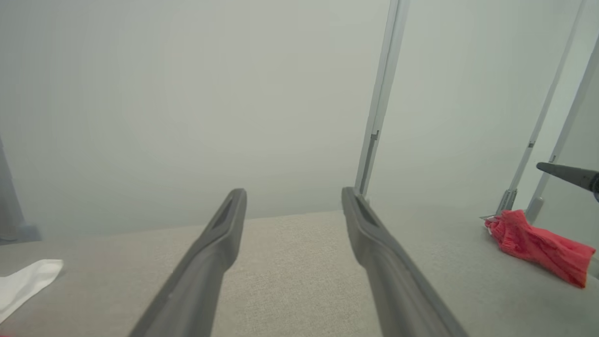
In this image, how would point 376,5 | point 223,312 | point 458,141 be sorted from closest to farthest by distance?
point 223,312 → point 376,5 → point 458,141

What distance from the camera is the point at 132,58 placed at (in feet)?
1.762

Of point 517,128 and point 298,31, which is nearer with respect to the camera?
point 298,31

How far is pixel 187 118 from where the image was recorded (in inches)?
24.30

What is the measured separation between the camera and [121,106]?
0.558 metres

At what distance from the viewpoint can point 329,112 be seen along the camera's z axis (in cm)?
75.1

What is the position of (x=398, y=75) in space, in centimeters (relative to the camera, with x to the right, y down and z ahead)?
(32.0, -30.3, 79.1)

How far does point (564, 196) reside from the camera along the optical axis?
102.0 cm

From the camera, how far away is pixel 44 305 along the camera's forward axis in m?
0.230

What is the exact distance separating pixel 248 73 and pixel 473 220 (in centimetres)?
65.6

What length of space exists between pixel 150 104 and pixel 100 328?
1.656 feet

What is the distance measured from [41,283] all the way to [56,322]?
7.1 cm

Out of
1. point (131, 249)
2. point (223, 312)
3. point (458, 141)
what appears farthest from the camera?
point (458, 141)

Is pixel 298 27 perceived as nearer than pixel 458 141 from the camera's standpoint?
Yes

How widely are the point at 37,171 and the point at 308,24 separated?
0.756 meters

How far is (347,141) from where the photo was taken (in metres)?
0.807

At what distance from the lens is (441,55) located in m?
0.820

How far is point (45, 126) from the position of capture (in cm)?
51.7

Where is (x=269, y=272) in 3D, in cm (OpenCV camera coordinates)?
(-4.0, 13.8, 31.2)

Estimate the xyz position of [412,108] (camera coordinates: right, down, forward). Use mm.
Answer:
(398, -210, 853)

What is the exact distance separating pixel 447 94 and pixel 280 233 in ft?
2.739

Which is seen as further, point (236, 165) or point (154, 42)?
point (236, 165)

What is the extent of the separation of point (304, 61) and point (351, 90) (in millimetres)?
175
